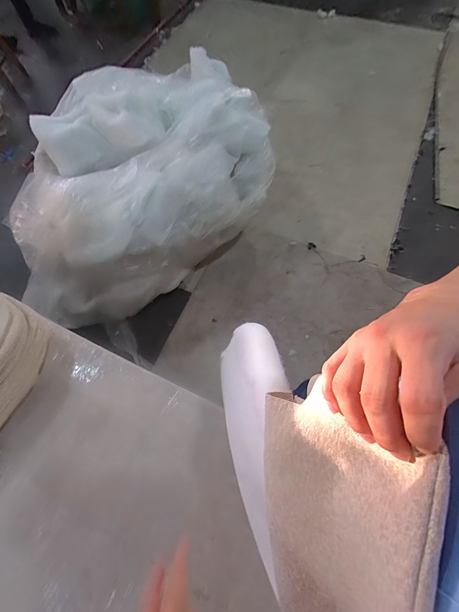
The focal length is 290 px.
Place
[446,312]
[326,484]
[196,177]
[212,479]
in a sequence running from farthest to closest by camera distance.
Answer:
[196,177] > [212,479] > [326,484] > [446,312]

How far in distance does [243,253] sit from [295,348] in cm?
57.3

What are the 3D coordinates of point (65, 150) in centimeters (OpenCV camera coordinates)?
(-71.0, -67.1, 123.9)

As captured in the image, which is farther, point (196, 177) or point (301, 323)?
point (301, 323)

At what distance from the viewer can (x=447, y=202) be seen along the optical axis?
167.8 centimetres

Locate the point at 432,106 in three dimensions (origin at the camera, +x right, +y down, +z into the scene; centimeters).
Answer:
(125.1, -122.9, 182.2)

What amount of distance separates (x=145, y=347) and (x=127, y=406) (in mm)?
836

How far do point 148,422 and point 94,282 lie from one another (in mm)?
796

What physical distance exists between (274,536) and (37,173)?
157.8cm

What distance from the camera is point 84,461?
54.2 centimetres

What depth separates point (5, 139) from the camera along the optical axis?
2.01 m

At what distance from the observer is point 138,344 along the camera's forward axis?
4.555ft

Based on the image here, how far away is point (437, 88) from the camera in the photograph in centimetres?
183.5

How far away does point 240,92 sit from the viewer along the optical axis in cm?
119.1

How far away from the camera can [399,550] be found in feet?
0.63

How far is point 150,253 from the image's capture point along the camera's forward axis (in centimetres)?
112.8

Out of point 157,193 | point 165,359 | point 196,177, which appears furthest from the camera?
point 165,359

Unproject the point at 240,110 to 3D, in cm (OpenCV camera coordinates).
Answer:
(4.4, -77.5, 115.5)

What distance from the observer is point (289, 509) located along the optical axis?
319 mm

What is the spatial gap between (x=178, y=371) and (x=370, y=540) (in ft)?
4.01

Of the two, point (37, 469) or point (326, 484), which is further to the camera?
point (37, 469)

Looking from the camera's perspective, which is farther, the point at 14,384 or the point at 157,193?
the point at 157,193

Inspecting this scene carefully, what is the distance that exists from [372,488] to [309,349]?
3.870 ft
